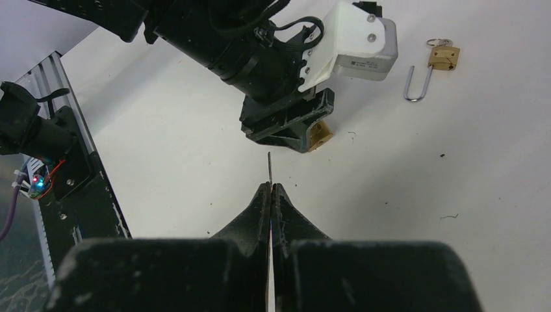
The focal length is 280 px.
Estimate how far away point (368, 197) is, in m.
0.306
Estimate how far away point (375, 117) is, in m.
0.342
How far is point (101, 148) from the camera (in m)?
0.468
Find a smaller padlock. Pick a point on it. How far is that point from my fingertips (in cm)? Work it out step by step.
Where the fingertips would meet: at (271, 188), depth ≈ 15.0 cm
Smaller padlock: at (444, 54), depth ≈ 33.6 cm
Forward = object depth - fingertip depth = 33.6 - 15.0 = 18.6 cm
Right of the fingertips ≈ 20.7 cm
Down from the fingertips ≈ -14.0 cm
Total distance = √(forward² + right² + down²) = √(18.6² + 20.7² + (-14.0)²) = 31.2 cm
